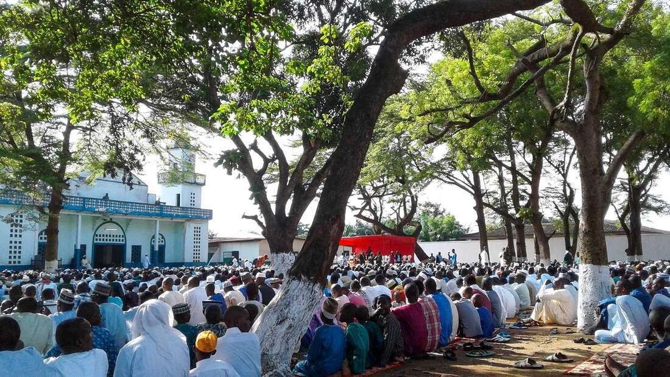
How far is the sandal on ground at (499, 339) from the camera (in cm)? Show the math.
Edges: (487, 338), (509, 339)
Physical span ~ 36.4 cm
Span in the image = sqrt((509 - 487)**2 + (339 - 338)**2) = 22 px
Focal length ~ 550 px
Depth = focal length * physical span / span in the image = 550 * 36.4 / 22 = 910.0 cm
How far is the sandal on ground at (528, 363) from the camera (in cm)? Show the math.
Edges: (513, 365), (543, 365)
Physical span ~ 37.9 cm
Span in the image = 543 - 513 = 30 px
Depth = focal length * physical span / span in the image = 550 * 37.9 / 30 = 694.8 cm
